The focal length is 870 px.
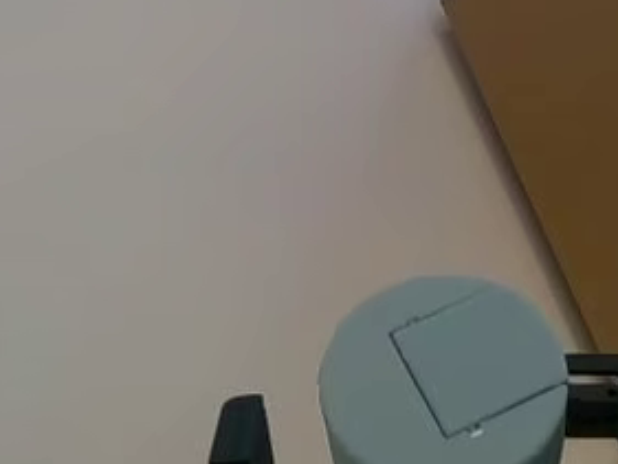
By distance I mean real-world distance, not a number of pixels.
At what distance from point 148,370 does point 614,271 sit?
0.48m

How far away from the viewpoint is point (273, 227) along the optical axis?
636 millimetres

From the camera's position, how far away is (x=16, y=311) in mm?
497

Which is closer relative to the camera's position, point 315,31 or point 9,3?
point 9,3

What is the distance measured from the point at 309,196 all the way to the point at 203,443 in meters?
0.20

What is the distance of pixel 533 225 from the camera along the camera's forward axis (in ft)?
2.88

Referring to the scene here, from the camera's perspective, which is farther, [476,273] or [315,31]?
[476,273]

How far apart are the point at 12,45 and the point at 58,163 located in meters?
0.07

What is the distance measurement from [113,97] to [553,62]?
1.398ft

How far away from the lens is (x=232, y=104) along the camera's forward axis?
63.1cm

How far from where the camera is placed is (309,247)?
656 millimetres

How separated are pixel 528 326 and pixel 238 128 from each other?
0.46 meters

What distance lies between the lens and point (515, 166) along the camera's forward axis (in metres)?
0.88

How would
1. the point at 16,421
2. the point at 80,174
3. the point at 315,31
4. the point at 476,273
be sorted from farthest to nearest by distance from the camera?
the point at 476,273, the point at 315,31, the point at 80,174, the point at 16,421

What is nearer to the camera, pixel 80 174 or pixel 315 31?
pixel 80 174

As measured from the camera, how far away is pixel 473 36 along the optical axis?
2.714 ft

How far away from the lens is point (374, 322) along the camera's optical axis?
0.642 feet

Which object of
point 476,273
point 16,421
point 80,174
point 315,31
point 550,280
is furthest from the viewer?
point 550,280

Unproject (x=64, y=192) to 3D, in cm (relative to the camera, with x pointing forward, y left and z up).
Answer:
(52.8, 14.2, 2.5)

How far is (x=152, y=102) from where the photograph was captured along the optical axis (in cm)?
58.3

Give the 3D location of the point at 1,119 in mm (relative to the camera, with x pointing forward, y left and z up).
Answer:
(509, 173, 65)

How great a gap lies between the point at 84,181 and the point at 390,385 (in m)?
0.39

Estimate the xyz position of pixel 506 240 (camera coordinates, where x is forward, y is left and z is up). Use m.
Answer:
(0.839, -0.194, -0.008)
